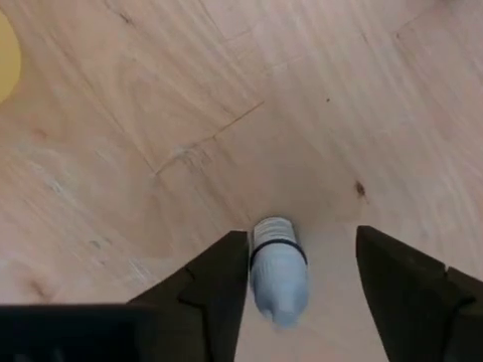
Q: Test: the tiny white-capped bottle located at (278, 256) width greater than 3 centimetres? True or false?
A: False.
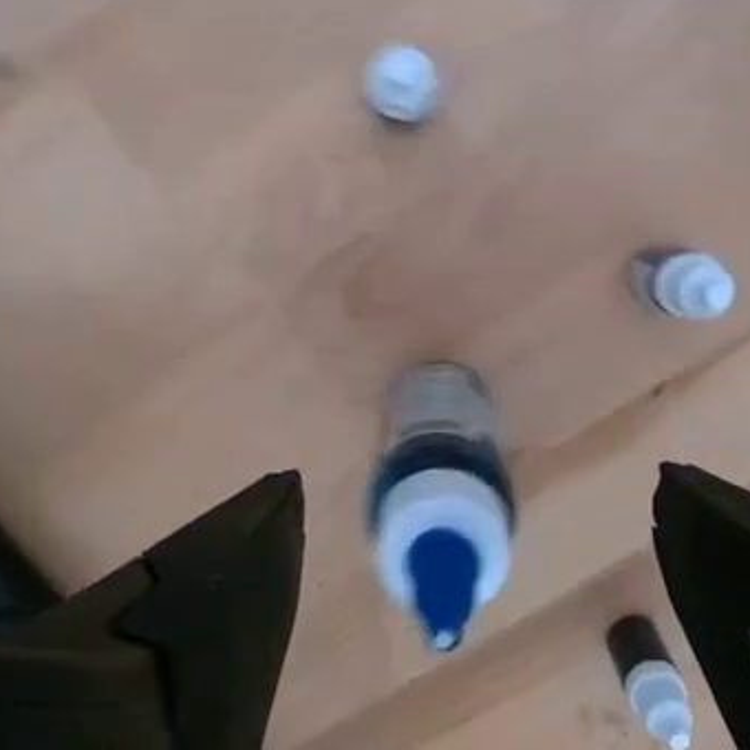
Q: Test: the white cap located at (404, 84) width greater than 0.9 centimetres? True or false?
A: True.
